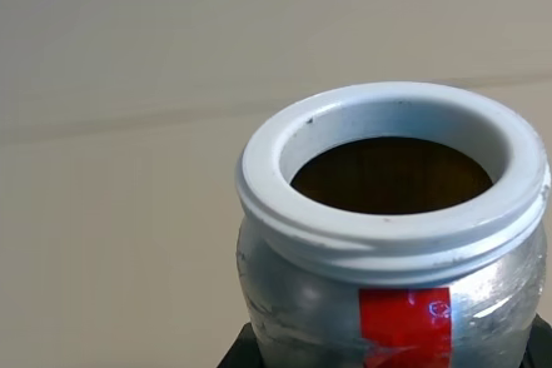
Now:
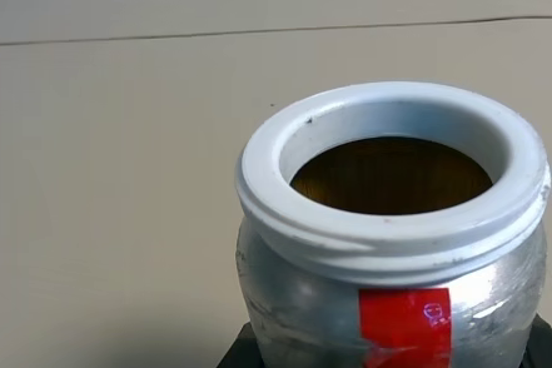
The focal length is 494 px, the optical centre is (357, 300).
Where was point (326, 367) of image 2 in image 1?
on the gripper
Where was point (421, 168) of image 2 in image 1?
on the gripper
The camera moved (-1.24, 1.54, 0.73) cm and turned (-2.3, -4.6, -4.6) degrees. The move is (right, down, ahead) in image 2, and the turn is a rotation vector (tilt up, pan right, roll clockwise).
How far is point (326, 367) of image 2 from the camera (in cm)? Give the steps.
Match in image 1: it moves with the camera, so can't triangulate
Depth by eye ≈ 7.3 cm
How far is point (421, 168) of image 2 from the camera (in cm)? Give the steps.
Match in image 1: it moves with the camera, so can't triangulate
Depth by eye ≈ 9.2 cm
